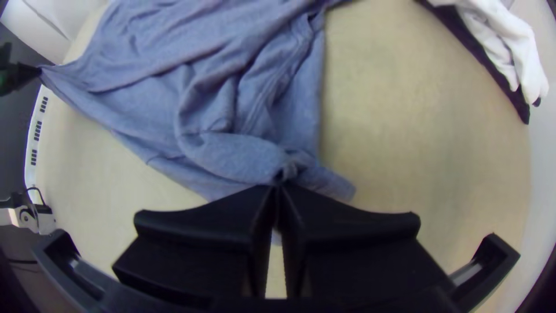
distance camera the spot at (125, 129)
About 6.8in.
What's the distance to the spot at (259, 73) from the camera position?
About 6.5in.
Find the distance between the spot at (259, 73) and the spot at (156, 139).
About 4.5in.
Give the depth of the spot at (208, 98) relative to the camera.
About 6.6in.
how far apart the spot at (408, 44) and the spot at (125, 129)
About 12.9in.
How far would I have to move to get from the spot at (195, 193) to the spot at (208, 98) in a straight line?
About 3.3in.
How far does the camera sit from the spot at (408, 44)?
About 6.8in.
